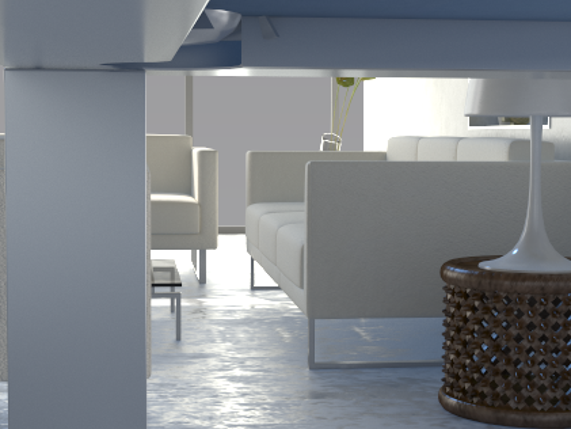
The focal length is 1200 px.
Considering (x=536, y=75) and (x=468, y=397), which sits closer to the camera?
(x=536, y=75)

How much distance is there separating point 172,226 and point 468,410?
2.66 metres

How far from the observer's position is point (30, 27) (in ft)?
1.76

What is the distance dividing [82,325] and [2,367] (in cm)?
165

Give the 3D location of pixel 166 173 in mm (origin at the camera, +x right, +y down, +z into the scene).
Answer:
(-582, -202, 5863)

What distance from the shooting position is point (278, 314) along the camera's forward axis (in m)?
4.45

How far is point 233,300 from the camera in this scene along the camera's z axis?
480 cm

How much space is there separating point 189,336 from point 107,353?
3.09m

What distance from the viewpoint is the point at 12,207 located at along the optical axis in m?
0.88

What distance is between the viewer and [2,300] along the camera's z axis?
246 centimetres

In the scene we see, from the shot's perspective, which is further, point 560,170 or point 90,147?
point 560,170

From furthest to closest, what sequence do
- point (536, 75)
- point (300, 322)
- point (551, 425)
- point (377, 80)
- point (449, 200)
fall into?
point (377, 80), point (300, 322), point (449, 200), point (551, 425), point (536, 75)

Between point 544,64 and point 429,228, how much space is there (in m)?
2.50

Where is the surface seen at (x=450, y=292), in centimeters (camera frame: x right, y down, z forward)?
(40, 19, 290)

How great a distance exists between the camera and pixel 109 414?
896 mm

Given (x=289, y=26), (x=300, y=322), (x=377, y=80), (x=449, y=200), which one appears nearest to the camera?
(x=289, y=26)

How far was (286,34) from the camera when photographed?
0.86m

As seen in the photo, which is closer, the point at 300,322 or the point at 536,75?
the point at 536,75

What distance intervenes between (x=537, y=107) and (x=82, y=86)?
200cm

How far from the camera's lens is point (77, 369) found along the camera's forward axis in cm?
89

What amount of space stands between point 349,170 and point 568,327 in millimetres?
854

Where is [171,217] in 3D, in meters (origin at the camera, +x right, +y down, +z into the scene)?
(-0.50, 0.01, 5.28)

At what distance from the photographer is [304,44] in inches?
34.0
